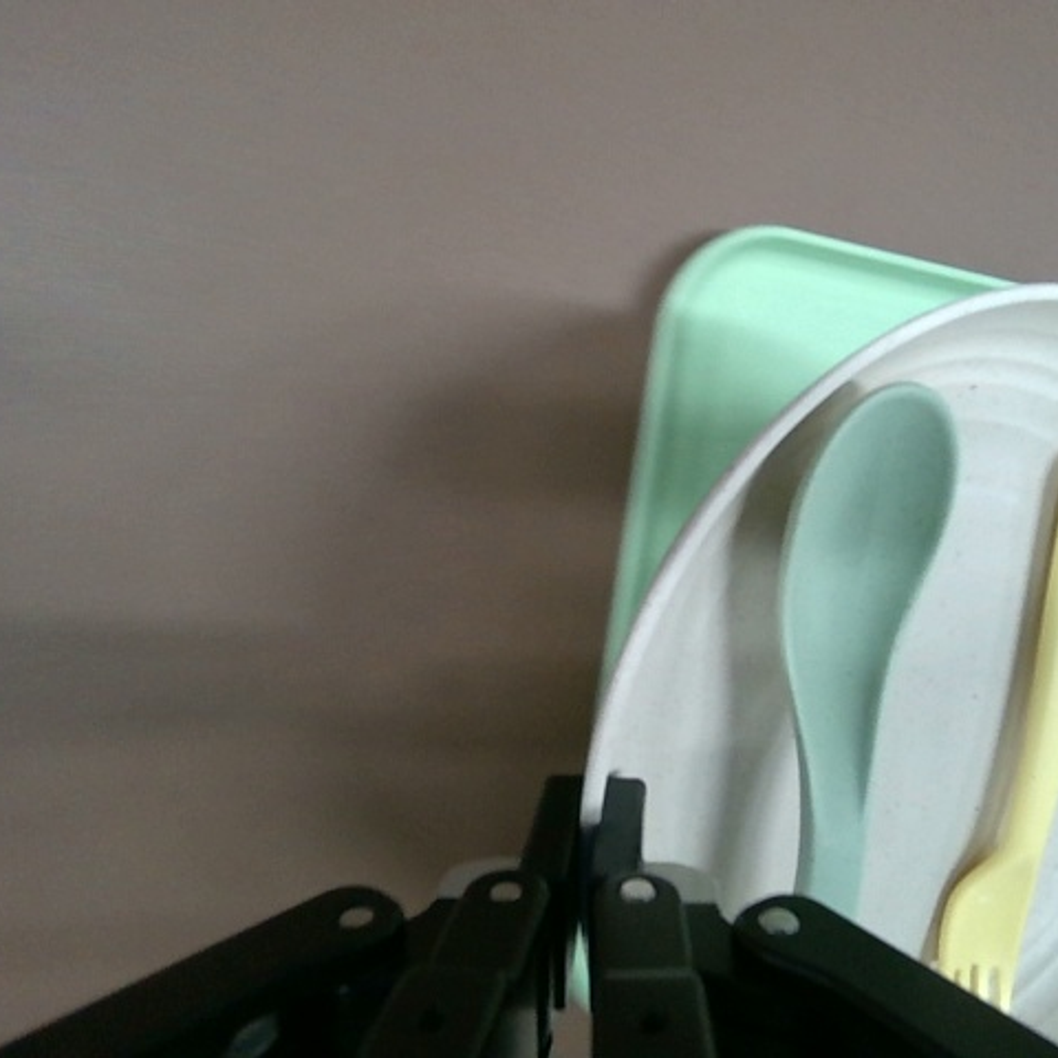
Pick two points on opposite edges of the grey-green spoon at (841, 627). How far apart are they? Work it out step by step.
True size: about 7.5 cm
Edges: (802, 801), (898, 384)
Size in the image = sqrt((898 - 802)^2 + (801 - 384)^2) = 428 px
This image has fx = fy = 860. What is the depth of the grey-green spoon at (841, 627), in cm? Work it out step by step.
Depth = focal length * true size / size in the image = 860 * 7.5 / 428 = 15.1 cm
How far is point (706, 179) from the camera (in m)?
0.255
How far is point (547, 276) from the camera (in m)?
0.247
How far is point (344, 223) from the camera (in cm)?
22.9
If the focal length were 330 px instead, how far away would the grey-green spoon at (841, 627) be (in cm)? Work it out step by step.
Depth = focal length * true size / size in the image = 330 * 7.5 / 428 = 5.8 cm
